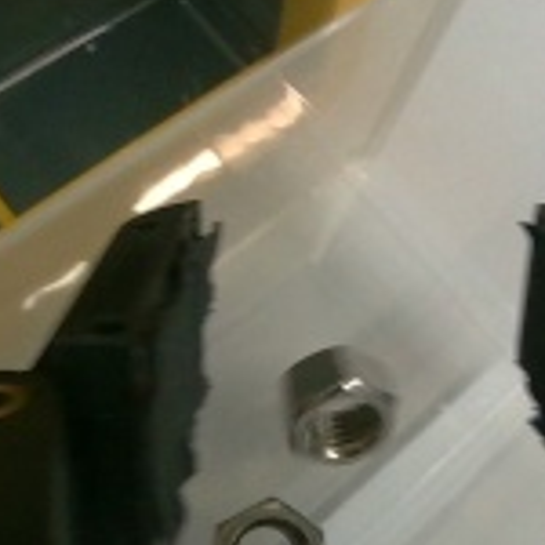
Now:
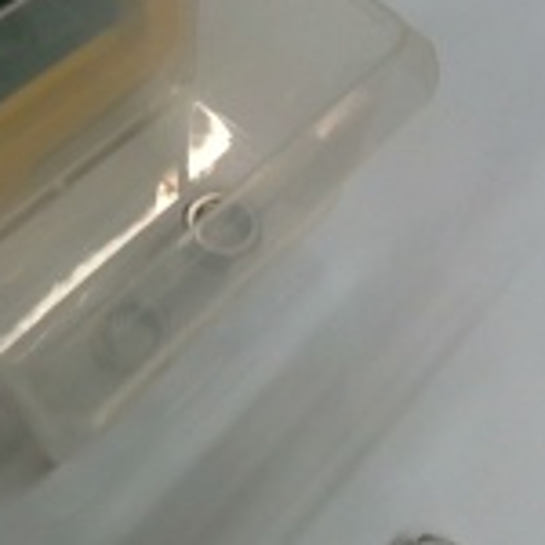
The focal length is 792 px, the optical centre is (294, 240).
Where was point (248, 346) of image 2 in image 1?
[408, 534]
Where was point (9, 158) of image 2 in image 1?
hidden
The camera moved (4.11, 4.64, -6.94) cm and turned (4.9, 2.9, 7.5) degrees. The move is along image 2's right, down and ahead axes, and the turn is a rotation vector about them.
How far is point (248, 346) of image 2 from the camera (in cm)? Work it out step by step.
In image 1: (408, 534)
Lens distortion: small
Corrected for the turn = (408, 534) rotated by (-4.9, -2.9, -7.5) degrees = (414, 596)
Disparity in y = 596 - 346 = 250 px
Pixels from centre = 596 - 240 = 356 px
Depth = (focal length * move down - pixels from centre * move ahead) / disparity = (792 * 4.64 - 356 * (-6.94)) / 250 = (3674.88 - (-2470.64)) / 250 = 6145.52 / 250 = 24.6 cm
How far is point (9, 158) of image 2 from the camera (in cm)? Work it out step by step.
In image 1: hidden, so can't triangulate
Depth: about 22.2 cm
